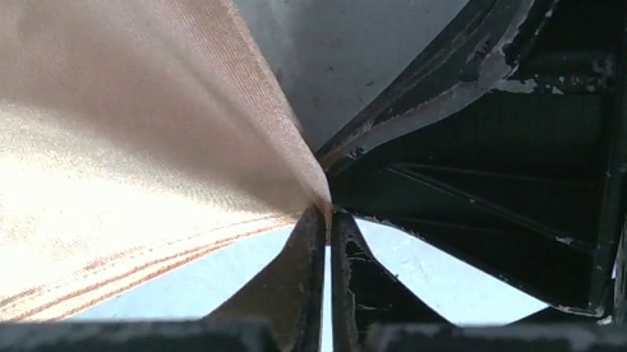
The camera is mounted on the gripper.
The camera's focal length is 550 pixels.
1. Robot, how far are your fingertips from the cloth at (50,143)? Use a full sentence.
Distance from the claw tips to the cloth is estimated at 7.5 centimetres.
